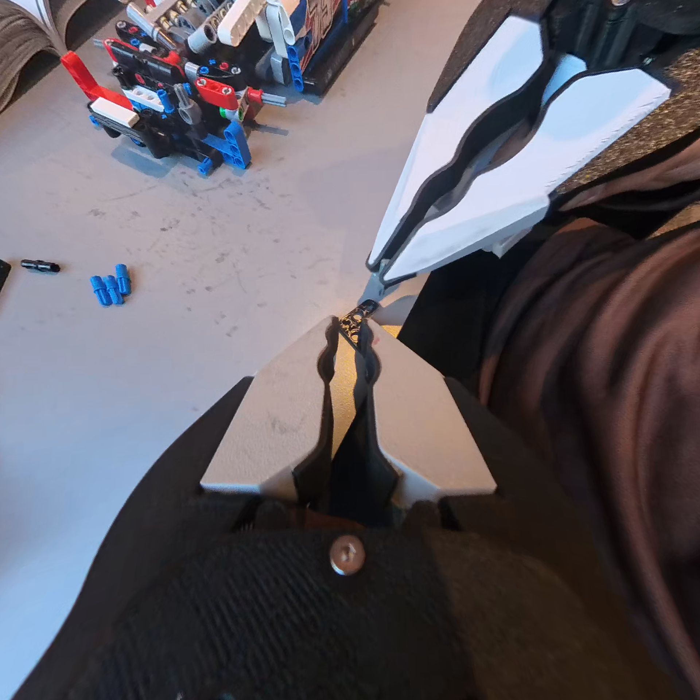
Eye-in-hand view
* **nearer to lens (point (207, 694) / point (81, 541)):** point (207, 694)
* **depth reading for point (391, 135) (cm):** 19.3
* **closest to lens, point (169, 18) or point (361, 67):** point (169, 18)
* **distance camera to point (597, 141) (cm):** 9.4
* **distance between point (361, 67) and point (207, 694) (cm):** 30.1
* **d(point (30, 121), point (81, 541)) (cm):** 25.0
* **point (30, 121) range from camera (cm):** 18.6
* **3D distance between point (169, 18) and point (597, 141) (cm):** 23.6
